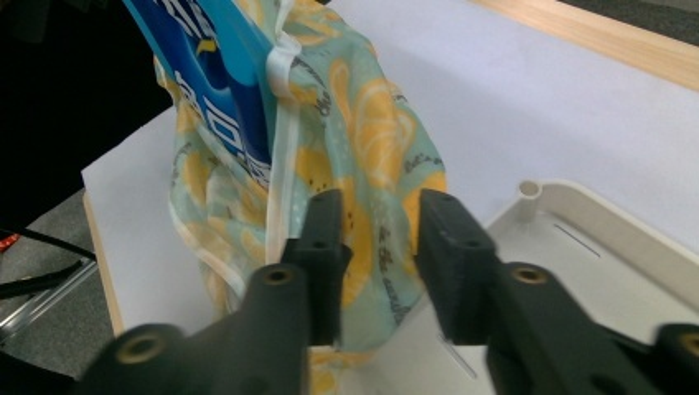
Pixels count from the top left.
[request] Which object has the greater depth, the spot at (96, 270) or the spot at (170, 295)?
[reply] the spot at (96, 270)
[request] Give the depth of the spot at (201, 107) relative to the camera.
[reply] about 19.5 cm
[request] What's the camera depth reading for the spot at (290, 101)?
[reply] about 12.6 cm
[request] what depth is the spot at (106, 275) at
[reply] about 37.4 cm
